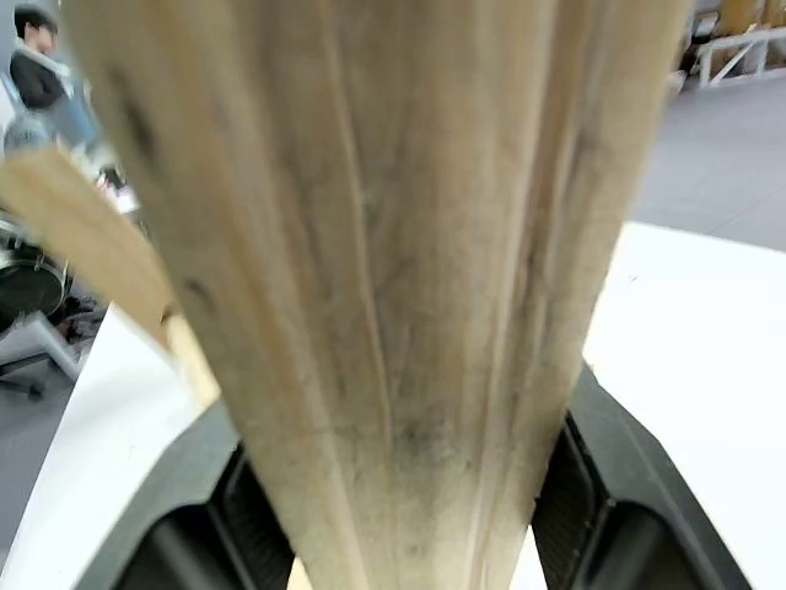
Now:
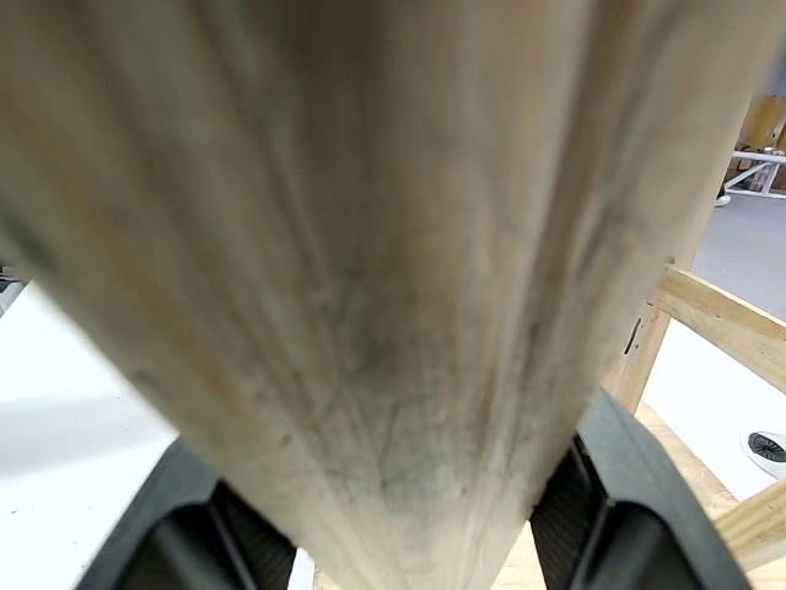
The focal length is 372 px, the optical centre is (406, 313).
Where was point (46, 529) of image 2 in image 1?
[166, 413]
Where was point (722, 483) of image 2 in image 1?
hidden
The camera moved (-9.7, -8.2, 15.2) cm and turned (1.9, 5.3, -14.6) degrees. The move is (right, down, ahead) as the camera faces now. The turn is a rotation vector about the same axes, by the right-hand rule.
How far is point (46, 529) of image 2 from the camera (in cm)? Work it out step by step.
In image 1: (166, 413)
Lens distortion: small
Corrected for the turn = (166, 413) rotated by (-1.9, -5.3, 14.6) degrees = (91, 360)
Parallax in y = 360 - 529 = -169 px
Pixels from centre = 360 - 313 = 47 px
Depth = (focal length * move down - pixels from centre * move ahead) / parallax = (372 * (-8.2) - 47 * 15.2) / (-169) = (-3050.4 - 714.4) / (-169) = -3764.8 / (-169) = 22.3 cm
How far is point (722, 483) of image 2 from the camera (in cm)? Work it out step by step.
In image 1: hidden, so can't triangulate
Estimated depth ~ 26.0 cm
